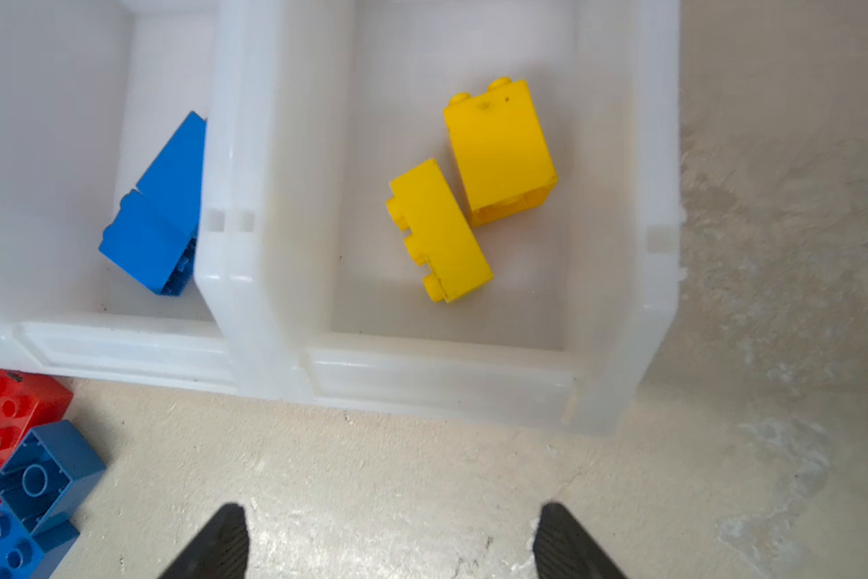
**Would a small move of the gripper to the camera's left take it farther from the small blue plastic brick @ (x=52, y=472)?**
no

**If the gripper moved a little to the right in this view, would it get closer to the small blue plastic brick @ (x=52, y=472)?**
no

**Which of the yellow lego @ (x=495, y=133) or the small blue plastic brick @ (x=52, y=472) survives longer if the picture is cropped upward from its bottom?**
the yellow lego

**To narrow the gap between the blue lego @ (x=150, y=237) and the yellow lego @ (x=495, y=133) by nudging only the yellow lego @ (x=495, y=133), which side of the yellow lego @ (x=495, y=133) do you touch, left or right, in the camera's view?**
right

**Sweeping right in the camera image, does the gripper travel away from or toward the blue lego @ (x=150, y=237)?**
away from

